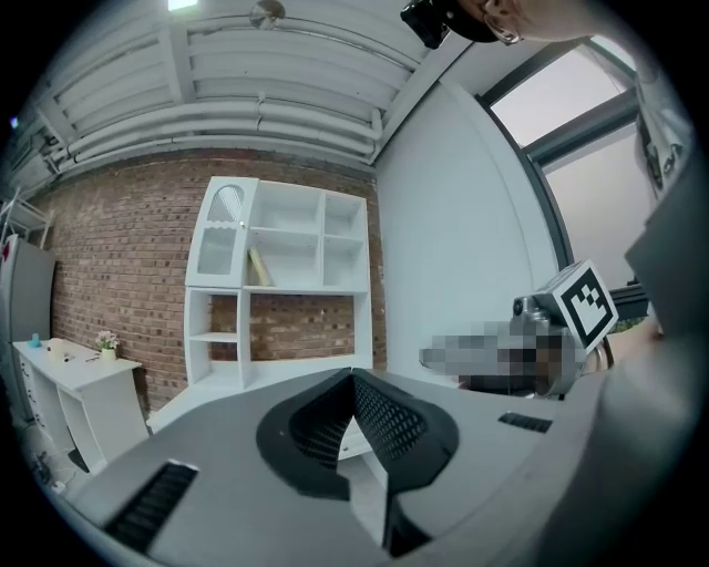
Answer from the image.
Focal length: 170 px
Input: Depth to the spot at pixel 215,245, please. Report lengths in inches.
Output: approx. 27.7 in
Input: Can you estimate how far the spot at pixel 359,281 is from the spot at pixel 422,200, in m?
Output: approx. 0.708 m
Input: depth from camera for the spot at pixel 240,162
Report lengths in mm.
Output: approx. 1084 mm
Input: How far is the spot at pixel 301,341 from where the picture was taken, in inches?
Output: approx. 43.5 in
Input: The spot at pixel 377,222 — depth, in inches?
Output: approx. 58.7 in
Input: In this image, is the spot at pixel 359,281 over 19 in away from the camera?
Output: yes
